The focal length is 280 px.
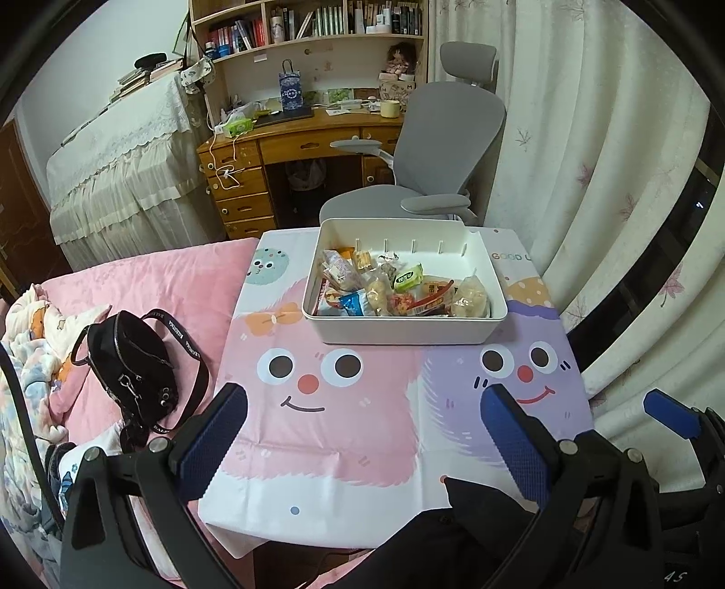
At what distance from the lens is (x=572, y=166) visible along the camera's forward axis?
14.94 inches

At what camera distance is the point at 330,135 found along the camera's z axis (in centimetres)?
111.9

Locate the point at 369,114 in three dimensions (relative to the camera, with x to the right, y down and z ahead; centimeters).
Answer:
(4.1, -96.9, 115.9)

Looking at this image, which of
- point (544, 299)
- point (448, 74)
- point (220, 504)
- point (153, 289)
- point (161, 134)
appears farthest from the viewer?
point (161, 134)

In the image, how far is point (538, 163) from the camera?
0.514 metres

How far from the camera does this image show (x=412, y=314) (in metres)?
0.412

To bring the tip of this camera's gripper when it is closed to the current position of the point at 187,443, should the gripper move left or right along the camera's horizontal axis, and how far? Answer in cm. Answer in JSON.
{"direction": "left", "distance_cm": 5.5}

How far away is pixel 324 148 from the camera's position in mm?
1164

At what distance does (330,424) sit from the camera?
38.5 cm

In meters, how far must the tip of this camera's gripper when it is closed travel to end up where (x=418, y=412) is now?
0.300

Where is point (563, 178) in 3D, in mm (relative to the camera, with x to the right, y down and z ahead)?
(412, -263, 411)

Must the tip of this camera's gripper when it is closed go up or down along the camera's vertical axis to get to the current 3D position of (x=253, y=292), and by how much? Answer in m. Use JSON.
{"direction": "up", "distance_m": 0.066}

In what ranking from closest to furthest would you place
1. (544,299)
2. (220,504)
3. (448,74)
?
(220,504), (544,299), (448,74)

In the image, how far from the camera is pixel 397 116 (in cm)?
109.7

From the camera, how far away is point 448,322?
15.49 inches

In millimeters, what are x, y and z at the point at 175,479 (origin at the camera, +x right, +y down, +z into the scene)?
(-56, 51, 58)

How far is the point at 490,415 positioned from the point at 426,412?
12.35 inches

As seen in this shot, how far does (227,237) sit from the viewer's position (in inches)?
62.96

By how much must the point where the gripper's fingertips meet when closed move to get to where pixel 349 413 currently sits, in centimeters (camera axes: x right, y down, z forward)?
(-1.8, 12.3, 26.5)

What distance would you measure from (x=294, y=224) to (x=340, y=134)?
79.9 centimetres

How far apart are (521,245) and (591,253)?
0.784 feet

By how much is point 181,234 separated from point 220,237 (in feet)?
0.871

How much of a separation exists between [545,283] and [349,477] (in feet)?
1.835

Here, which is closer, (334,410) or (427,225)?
(334,410)

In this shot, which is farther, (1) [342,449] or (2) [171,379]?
(2) [171,379]

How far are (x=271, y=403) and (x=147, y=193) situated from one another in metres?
1.458

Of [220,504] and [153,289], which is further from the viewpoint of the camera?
[153,289]
